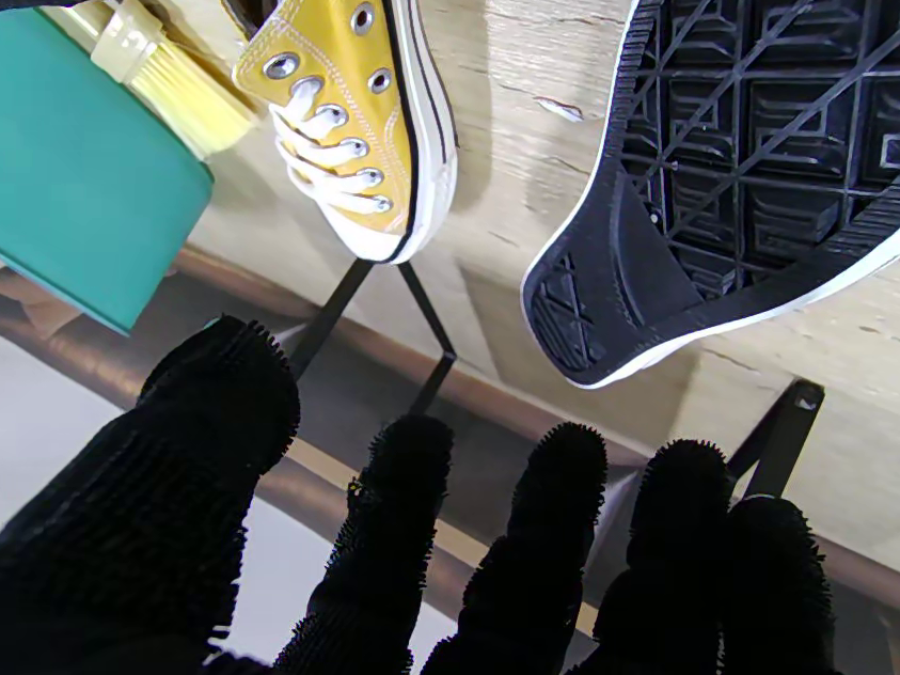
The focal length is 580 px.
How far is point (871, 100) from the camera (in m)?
0.106
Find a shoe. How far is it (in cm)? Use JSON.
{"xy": [334, 62], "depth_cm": 20.0}
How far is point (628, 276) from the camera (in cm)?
19.1
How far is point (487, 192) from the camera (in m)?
0.304
